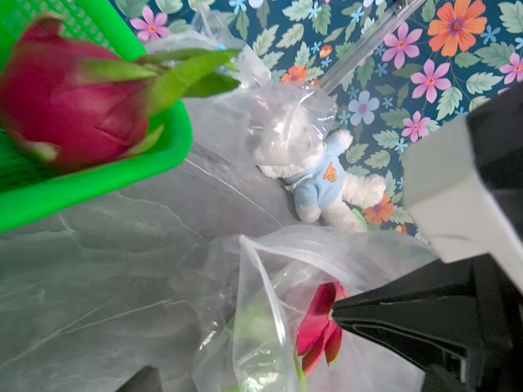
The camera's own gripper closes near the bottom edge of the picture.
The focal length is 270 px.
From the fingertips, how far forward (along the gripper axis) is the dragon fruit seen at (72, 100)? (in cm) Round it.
About 13 cm.
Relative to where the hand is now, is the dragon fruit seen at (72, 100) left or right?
Left for the dragon fruit seen at (72, 100).
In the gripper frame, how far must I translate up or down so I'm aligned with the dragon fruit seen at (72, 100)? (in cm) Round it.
8 cm up relative to the gripper axis.
